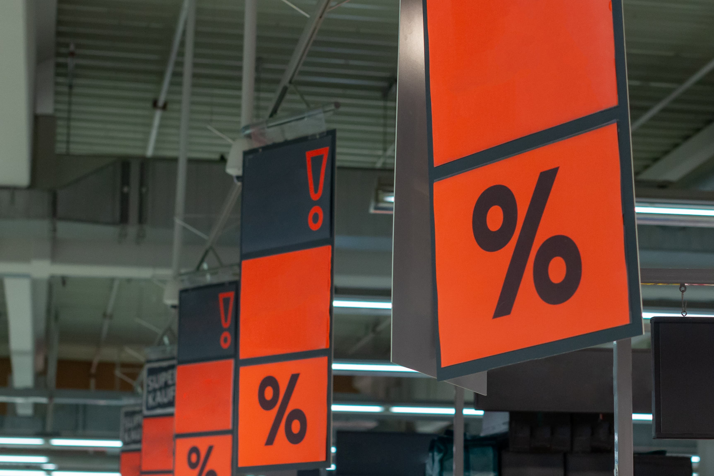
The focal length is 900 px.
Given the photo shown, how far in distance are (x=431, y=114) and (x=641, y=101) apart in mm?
11730

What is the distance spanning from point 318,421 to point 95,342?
20578 mm

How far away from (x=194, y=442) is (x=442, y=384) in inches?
626

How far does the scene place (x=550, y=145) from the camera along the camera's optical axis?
1.98 metres

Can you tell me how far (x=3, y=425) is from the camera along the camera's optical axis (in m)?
23.9

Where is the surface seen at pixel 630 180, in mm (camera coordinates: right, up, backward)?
(551, 116, -1807)

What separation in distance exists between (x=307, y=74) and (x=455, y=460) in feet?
26.2

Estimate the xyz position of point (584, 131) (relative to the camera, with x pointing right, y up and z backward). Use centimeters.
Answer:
(49, 23, -192)

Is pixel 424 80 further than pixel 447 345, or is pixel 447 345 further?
pixel 424 80

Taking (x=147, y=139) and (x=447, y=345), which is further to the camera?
(x=147, y=139)

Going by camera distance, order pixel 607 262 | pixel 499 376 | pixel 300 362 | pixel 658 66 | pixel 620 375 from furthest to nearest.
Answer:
pixel 658 66 → pixel 499 376 → pixel 300 362 → pixel 620 375 → pixel 607 262

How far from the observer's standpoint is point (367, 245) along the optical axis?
43.6 feet

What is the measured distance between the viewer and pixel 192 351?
8.07 meters

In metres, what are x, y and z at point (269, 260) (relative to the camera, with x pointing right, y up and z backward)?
(-0.54, -0.14, -5.50)

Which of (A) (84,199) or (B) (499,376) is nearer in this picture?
(B) (499,376)

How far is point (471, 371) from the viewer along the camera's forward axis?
2047 mm

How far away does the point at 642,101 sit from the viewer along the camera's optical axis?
43.2ft

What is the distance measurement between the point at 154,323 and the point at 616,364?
1887 centimetres

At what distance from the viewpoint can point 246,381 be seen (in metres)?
5.39

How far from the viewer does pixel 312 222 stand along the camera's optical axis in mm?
5277

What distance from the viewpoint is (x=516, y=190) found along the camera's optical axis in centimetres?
202

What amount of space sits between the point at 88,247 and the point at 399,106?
37.3 ft

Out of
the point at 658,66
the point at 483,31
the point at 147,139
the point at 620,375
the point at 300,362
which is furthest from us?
the point at 147,139
